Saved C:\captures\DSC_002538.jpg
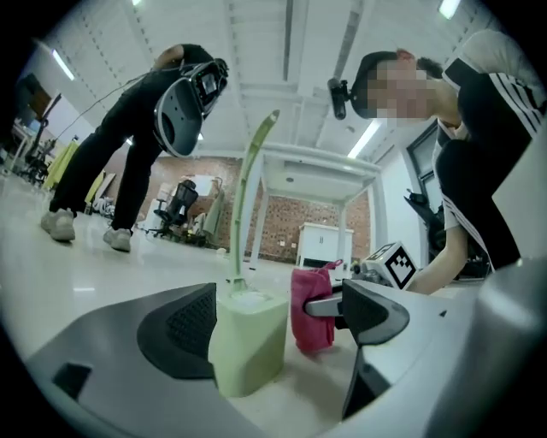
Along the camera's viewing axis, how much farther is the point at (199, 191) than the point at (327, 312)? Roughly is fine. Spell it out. two hundred thirty-seven centimetres
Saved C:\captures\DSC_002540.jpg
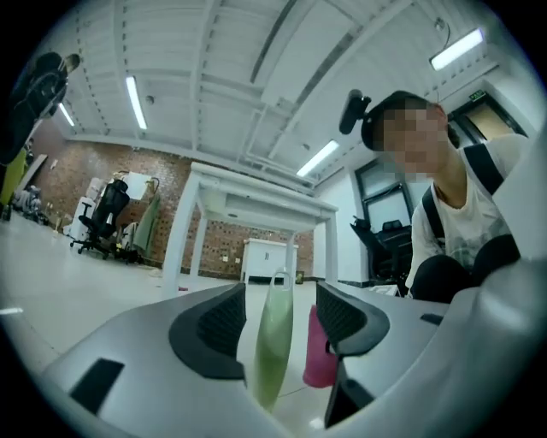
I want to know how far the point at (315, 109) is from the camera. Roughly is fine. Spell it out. one hundred eighty-eight centimetres
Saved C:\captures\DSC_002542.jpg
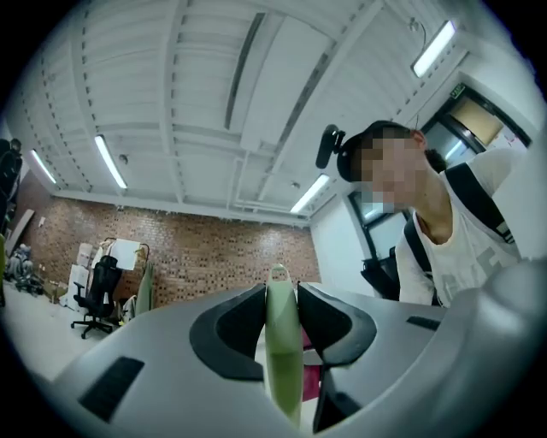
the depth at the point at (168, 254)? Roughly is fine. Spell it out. two hundred one centimetres
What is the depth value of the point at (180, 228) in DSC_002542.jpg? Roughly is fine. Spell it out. two hundred thirty-five centimetres
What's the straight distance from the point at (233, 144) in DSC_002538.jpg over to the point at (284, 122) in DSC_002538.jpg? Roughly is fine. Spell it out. one hundred sixty-two centimetres
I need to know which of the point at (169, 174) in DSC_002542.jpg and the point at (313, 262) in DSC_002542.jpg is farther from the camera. the point at (313, 262) in DSC_002542.jpg
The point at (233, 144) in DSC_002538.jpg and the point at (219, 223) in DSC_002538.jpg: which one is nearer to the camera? the point at (219, 223) in DSC_002538.jpg
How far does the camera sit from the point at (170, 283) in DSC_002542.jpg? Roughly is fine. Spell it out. one hundred eighty-one centimetres
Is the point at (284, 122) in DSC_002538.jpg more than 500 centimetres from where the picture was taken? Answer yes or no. no
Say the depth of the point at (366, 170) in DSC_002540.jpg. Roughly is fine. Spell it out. two hundred sixty-nine centimetres
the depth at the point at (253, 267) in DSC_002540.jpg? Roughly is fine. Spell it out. two hundred eighteen centimetres
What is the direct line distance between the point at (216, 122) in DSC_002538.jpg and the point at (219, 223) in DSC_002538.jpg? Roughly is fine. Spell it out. two hundred fifty-five centimetres
